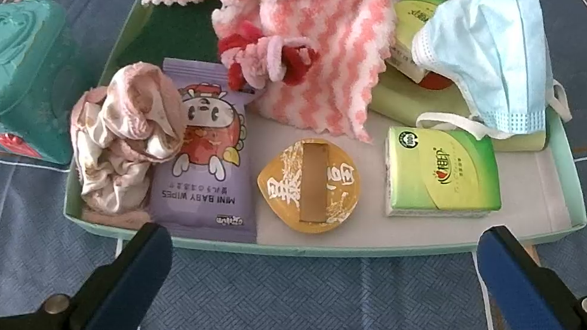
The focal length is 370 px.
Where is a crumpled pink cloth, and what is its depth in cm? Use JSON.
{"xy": [124, 135], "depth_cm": 15.5}
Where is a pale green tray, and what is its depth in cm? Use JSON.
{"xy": [563, 170], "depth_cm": 20.0}
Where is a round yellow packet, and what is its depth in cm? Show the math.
Location: (312, 182)
Edges: (285, 149), (341, 223)
Span in the image = sqrt((341 - 285)^2 + (223 - 149)^2) = 93 px
Actual span: about 5.0 cm
Distance = focal length * actual span / span in the image = 370 * 5.0 / 93 = 19.9 cm
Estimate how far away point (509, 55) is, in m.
0.174
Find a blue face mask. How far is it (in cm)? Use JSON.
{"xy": [494, 51], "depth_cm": 18.1}
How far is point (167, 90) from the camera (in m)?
0.156
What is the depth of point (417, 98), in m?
0.229
